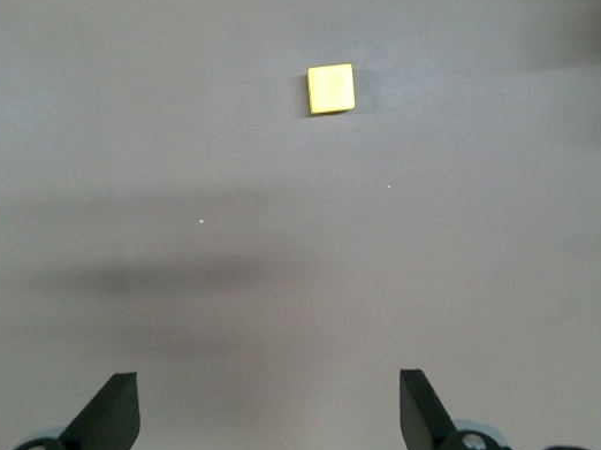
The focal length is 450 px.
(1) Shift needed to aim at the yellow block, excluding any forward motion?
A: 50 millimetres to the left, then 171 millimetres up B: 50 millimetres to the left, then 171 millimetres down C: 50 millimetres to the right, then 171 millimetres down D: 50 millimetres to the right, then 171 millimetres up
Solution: D: 50 millimetres to the right, then 171 millimetres up
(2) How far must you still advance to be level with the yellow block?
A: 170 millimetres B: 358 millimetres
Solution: B: 358 millimetres
